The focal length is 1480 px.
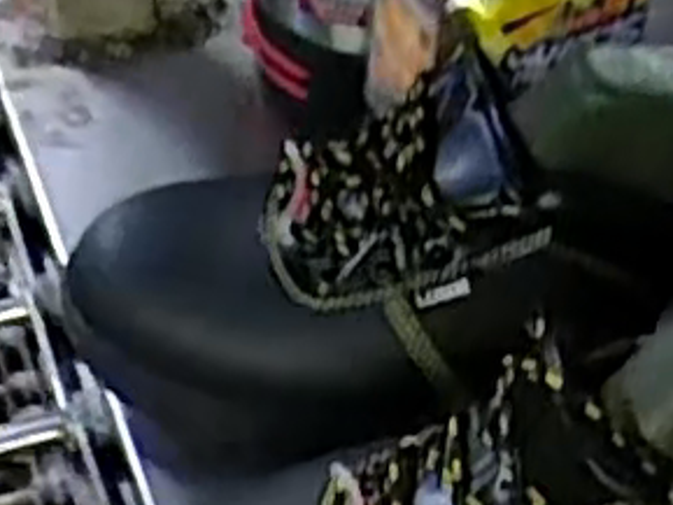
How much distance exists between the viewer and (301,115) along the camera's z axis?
0.659 meters

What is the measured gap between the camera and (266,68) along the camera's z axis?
64.4 cm

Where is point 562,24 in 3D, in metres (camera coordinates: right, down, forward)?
(0.081, -0.082, 0.538)

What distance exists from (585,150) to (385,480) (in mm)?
132

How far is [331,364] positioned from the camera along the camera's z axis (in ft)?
1.697

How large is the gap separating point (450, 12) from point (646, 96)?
0.096 m

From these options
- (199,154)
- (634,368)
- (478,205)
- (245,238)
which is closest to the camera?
(634,368)

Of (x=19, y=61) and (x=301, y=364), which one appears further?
(x=19, y=61)

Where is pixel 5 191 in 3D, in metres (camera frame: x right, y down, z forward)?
(-0.154, -0.028, 0.685)

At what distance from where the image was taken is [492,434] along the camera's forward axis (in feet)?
1.365

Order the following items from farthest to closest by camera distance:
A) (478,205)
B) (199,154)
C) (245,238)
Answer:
1. (199,154)
2. (245,238)
3. (478,205)

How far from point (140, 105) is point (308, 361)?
8.41 inches

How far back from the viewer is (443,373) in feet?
1.664

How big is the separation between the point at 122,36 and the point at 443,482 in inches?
14.38

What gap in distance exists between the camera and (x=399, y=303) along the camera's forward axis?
0.496 m

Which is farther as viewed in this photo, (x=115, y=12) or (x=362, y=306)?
(x=115, y=12)

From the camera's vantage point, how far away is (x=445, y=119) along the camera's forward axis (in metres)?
0.513

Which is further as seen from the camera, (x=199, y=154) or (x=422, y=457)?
(x=199, y=154)

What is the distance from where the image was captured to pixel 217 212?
0.547 metres

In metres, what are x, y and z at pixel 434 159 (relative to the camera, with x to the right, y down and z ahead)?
(0.032, -0.031, 0.493)

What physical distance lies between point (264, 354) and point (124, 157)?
185mm

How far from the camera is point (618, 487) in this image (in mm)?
385

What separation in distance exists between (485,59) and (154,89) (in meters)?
0.215
